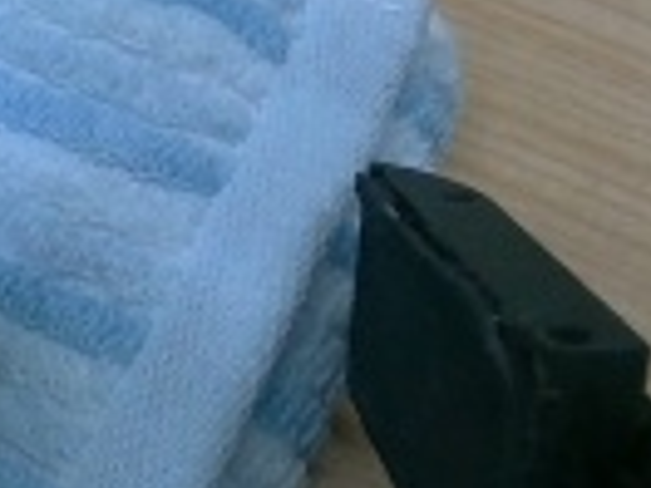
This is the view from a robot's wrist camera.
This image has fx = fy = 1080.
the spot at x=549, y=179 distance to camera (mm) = 136
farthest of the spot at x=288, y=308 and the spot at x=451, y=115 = spot at x=451, y=115
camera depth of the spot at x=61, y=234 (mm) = 105
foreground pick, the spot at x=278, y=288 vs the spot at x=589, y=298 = spot at x=589, y=298
